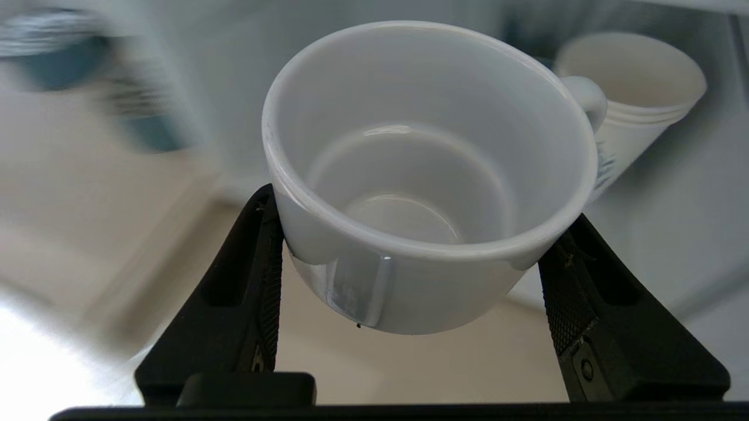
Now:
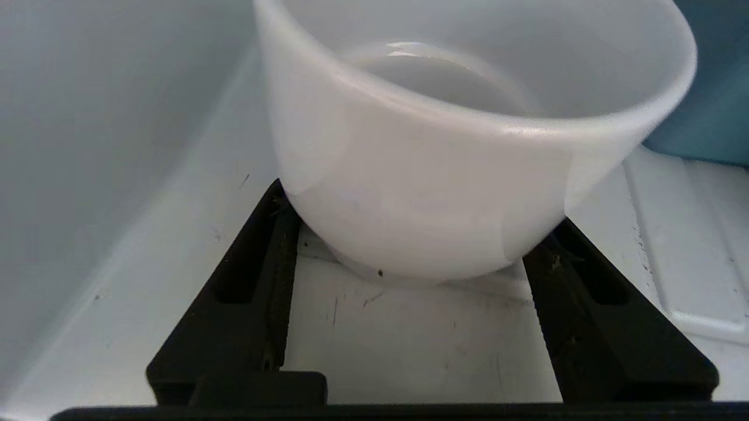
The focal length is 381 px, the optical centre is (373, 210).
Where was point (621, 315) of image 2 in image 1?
on the gripper
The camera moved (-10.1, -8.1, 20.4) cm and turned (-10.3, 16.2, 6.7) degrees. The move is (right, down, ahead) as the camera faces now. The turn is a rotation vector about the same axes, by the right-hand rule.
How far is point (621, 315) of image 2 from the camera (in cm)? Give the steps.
In image 1: it moves with the camera, so can't triangulate
Estimated depth: about 7.7 cm
